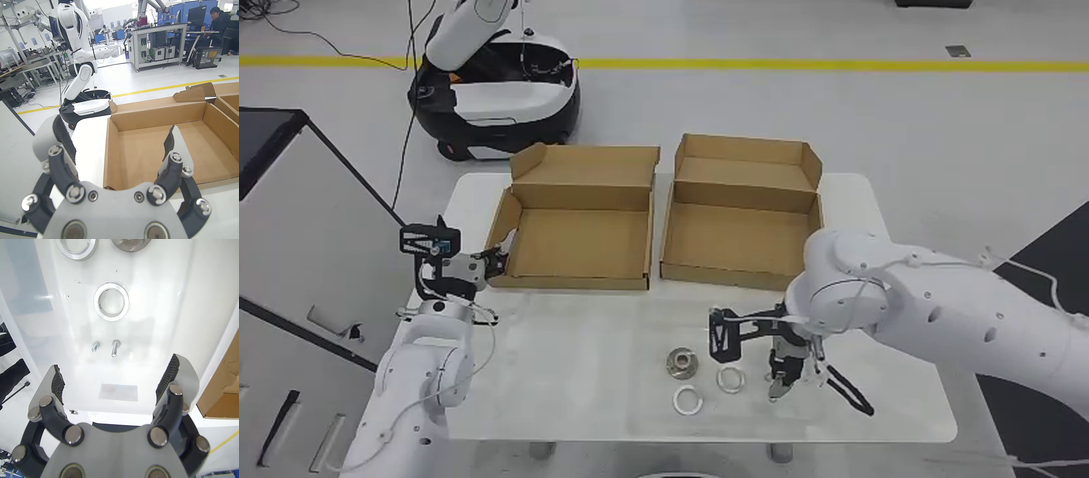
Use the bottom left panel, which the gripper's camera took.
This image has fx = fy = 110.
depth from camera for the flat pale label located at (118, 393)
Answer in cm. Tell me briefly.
17.8 centimetres.

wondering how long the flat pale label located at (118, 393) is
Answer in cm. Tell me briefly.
Approximately 6.0 centimetres.

